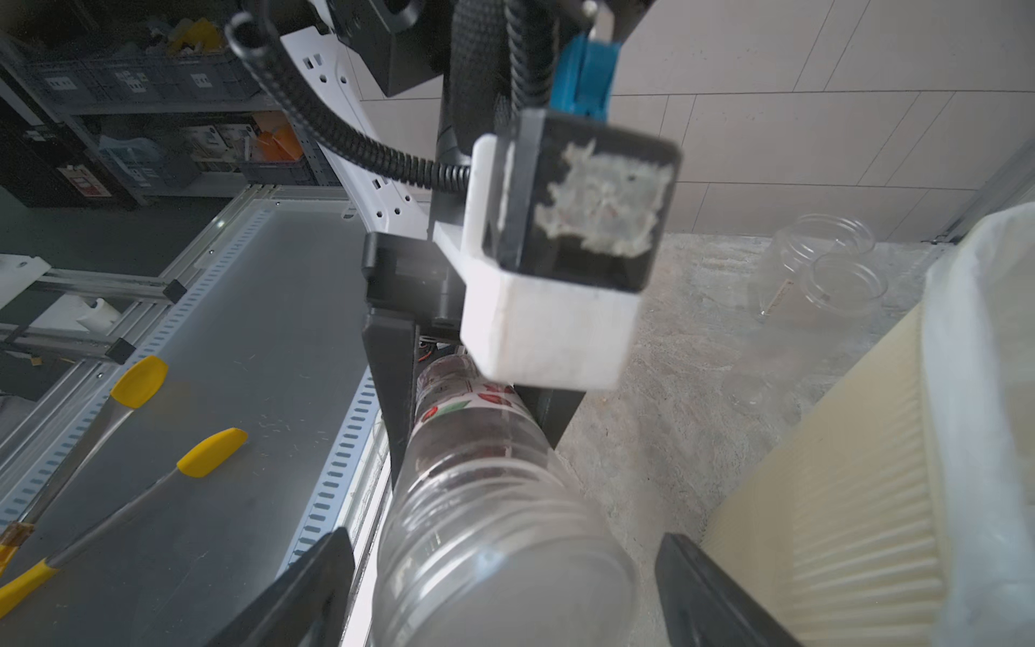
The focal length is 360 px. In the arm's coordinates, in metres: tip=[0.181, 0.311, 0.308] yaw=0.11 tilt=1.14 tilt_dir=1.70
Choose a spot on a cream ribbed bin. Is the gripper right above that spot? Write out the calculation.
Cream ribbed bin: pixel (828, 533)
Where the gripper would land: (516, 626)
Offset right in the picture ≈ 0.146 m
Offset up in the picture ≈ 0.023 m
Picture right, in the arm's axes = (cos(yaw), sin(yaw)) = (cos(0.11), sin(0.11)) = (0.994, 0.110)
Picture up, in the arm's axes = (-sin(yaw), cos(yaw)) = (-0.110, 0.994)
Move = offset right · picture right + offset up · picture up = 0.146 · (0.994, 0.110) + 0.023 · (-0.110, 0.994) = (0.143, 0.039) m
New position = tip + move = (0.181, 0.311) + (0.143, 0.039) = (0.324, 0.350) m
Distance to move = √(0.143² + 0.039²) = 0.148 m
Lined up (within 0.02 m)? 0.148 ≥ 0.02, so no
